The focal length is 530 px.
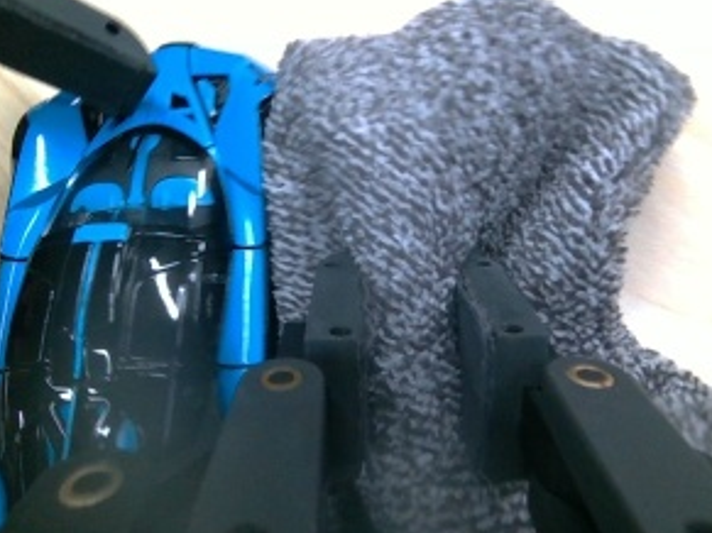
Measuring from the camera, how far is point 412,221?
0.085 m

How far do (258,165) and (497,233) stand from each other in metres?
0.051

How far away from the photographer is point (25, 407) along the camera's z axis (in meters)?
0.098

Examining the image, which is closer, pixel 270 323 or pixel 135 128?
pixel 270 323

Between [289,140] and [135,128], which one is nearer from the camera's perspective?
[289,140]

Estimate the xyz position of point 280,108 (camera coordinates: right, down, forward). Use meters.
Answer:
(-0.014, -0.030, 0.100)

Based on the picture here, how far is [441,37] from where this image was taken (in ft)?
0.302

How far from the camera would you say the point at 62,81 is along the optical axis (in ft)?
0.383

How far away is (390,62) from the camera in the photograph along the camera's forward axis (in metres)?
0.093

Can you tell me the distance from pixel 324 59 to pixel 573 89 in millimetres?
45

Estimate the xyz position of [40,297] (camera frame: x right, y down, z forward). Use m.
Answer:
(-0.061, 0.006, 0.103)

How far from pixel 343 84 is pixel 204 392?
6.1 cm

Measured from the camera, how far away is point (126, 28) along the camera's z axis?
0.386 feet

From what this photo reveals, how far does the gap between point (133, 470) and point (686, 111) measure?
0.349ft

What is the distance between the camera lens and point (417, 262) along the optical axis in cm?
8.6

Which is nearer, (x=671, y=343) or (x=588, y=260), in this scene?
(x=588, y=260)

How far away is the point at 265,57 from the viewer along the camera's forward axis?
0.156 metres

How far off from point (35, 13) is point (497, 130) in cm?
9.2

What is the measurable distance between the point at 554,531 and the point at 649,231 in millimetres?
88

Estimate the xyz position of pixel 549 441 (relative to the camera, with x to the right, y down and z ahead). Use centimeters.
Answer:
(2.4, 2.2, 6.7)

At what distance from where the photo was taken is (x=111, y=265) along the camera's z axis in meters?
0.100
